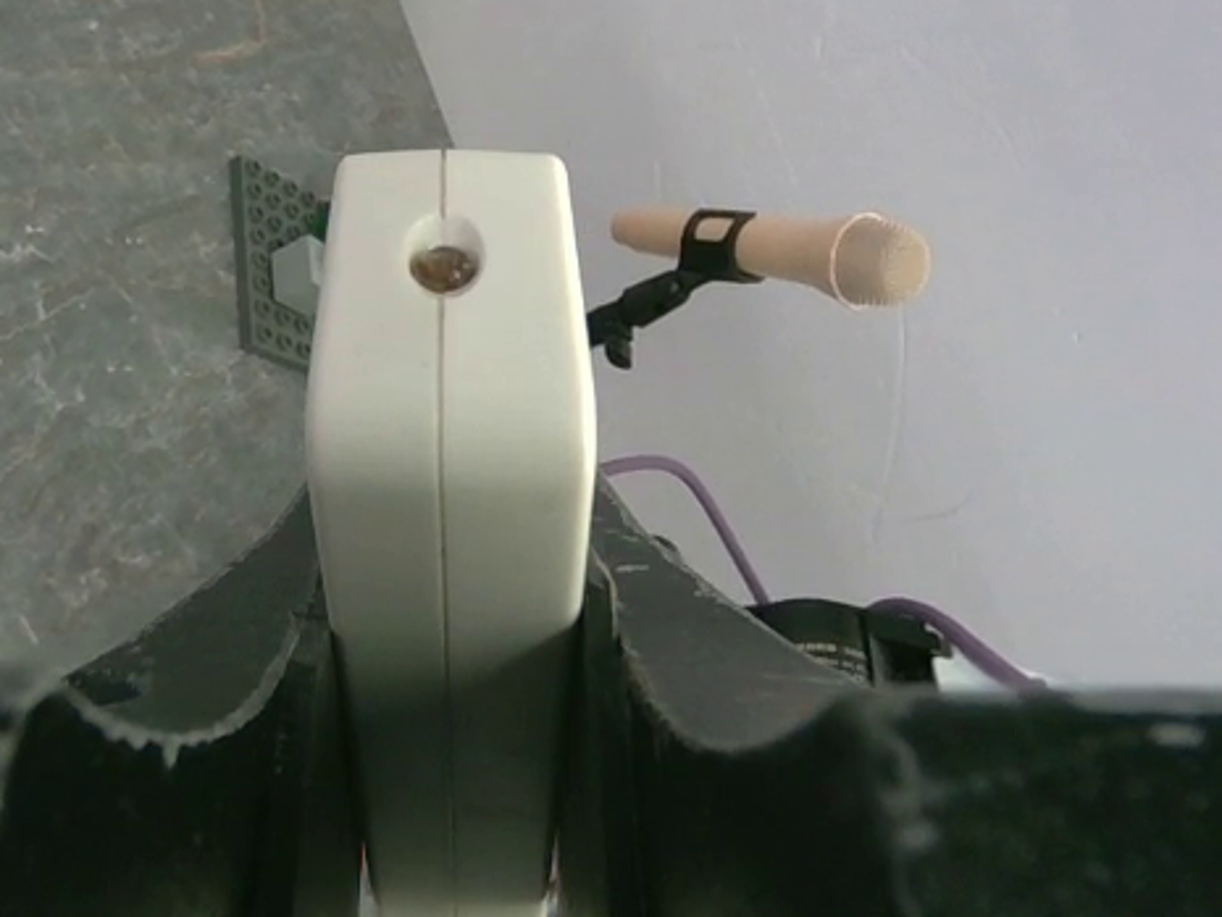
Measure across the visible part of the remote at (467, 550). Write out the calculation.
True span ≈ 2.0 cm
Opposite edges: (319, 550), (587, 550)
Span in pixels = 587 - 319 = 268 px
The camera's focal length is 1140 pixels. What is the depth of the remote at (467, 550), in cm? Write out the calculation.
Depth = focal length × true span / span in pixels = 1140 × 2.0 / 268 = 8.5 cm
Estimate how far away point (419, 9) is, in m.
1.004
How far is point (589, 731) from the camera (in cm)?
8.8
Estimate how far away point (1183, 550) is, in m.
0.735
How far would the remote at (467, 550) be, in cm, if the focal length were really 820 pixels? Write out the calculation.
Depth = focal length × true span / span in pixels = 820 × 2.0 / 268 = 6.1 cm
